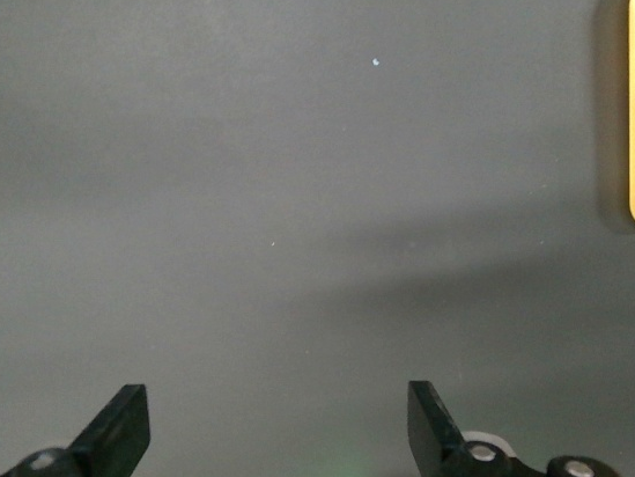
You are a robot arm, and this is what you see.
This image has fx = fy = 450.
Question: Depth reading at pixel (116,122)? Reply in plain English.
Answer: Roughly 0.49 m from the viewpoint.

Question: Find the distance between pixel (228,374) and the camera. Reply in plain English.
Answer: Around 0.57 m.

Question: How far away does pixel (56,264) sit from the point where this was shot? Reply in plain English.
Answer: It's about 0.53 m away.

